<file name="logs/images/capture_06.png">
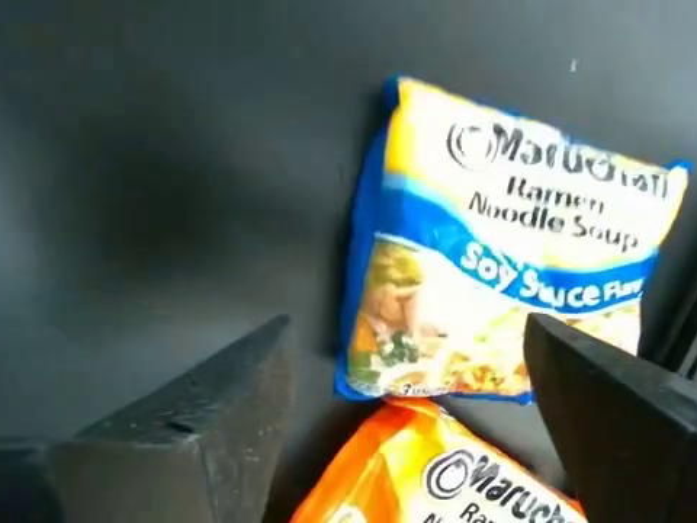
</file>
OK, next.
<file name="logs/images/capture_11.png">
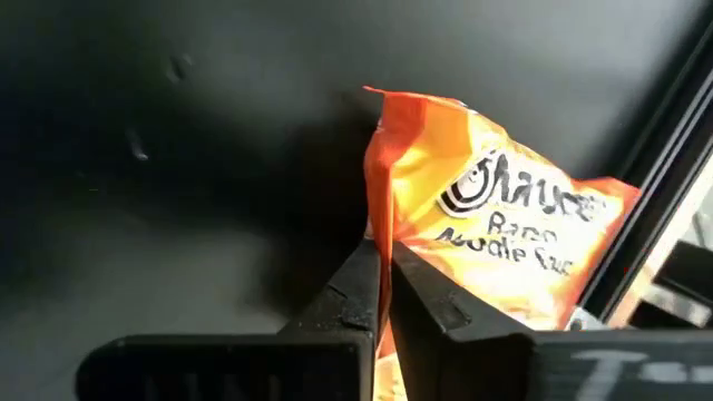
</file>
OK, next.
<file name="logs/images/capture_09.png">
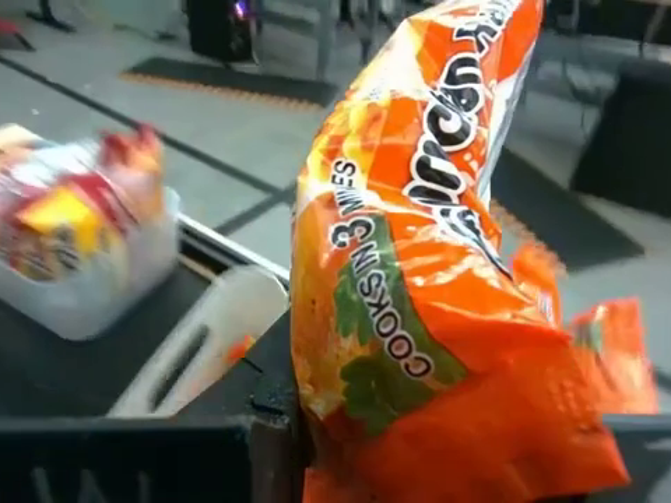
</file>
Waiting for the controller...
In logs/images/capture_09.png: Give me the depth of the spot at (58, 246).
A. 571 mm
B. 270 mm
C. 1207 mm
B
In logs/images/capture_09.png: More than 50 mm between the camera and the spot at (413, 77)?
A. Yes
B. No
A
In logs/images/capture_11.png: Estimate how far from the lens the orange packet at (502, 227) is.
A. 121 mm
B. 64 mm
A
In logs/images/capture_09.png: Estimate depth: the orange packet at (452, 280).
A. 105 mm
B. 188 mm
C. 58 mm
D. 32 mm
C
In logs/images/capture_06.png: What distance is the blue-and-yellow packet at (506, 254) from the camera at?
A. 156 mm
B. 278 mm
A
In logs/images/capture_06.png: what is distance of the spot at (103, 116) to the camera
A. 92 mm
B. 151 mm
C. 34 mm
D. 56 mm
B
